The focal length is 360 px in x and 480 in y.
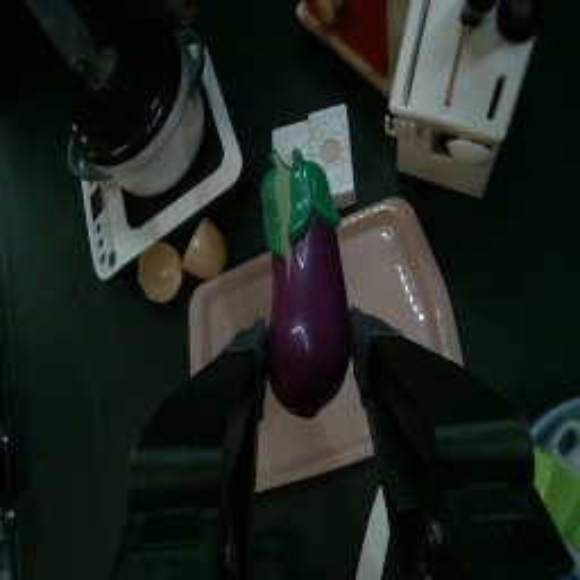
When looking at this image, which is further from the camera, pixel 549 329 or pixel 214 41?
pixel 214 41

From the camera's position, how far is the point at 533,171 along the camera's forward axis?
0.32m

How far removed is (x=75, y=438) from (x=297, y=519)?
253mm

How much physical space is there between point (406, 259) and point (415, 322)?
4.5 cm

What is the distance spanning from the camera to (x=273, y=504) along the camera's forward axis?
0.31 metres

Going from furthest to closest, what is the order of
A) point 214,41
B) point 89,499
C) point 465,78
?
1. point 214,41
2. point 89,499
3. point 465,78

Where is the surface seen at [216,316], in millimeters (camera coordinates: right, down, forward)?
(-75, 19, 364)

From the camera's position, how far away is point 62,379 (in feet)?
1.33

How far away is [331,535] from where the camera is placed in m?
0.30

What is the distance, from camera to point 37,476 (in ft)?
1.27

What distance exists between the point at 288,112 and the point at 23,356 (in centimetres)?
39.1

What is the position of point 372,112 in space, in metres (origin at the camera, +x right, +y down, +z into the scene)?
(0.088, -0.141, 0.374)

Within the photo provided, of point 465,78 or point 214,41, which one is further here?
point 214,41

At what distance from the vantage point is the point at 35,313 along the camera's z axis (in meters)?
0.45

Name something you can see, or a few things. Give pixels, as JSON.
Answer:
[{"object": "eggplant", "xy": [309, 311]}]

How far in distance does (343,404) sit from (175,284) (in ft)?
0.64

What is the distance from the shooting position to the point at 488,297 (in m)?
0.30

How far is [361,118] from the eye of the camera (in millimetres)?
375
